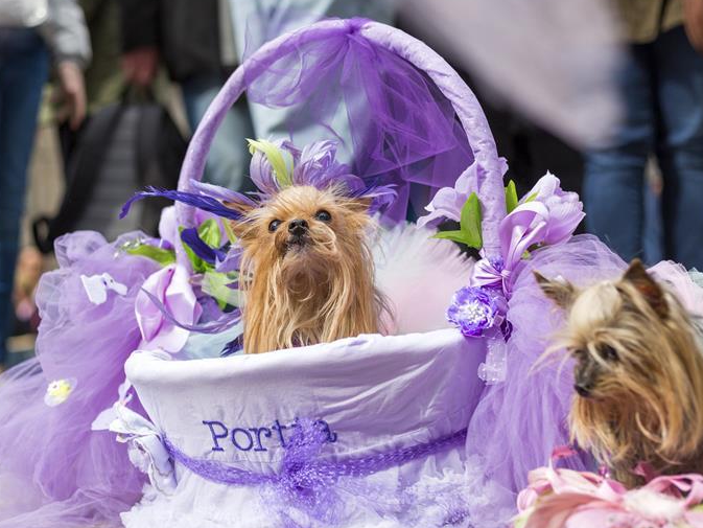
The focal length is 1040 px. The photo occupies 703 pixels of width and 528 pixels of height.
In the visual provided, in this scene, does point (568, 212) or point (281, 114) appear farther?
point (281, 114)

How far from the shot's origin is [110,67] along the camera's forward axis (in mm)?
4633

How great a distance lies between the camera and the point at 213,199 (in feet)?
8.45

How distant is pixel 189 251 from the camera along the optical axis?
2.82 meters

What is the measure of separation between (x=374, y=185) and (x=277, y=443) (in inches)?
28.7

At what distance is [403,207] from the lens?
2975 mm

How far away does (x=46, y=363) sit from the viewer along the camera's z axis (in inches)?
109

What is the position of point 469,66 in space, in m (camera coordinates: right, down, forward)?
(0.40, -0.67, 3.54)

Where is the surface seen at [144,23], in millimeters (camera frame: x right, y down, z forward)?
(-826, -959, 4181)

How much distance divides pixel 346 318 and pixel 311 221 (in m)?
0.24

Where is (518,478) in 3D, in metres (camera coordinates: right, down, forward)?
(0.34, 0.44, 2.14)

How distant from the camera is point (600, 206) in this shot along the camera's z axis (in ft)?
11.3

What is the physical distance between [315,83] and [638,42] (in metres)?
1.22

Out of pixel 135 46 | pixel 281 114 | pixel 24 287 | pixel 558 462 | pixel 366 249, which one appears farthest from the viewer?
pixel 24 287

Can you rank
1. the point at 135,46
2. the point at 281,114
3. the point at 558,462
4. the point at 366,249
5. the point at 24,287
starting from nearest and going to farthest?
1. the point at 558,462
2. the point at 366,249
3. the point at 281,114
4. the point at 135,46
5. the point at 24,287

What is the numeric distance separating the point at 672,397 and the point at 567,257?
2.10 feet

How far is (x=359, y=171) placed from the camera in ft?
9.39

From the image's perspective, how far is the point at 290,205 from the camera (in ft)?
8.04

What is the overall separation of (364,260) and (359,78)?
53cm

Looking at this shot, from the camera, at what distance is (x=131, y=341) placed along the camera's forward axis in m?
2.77

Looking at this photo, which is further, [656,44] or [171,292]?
[656,44]

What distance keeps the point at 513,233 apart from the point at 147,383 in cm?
89

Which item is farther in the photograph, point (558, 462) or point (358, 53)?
point (358, 53)
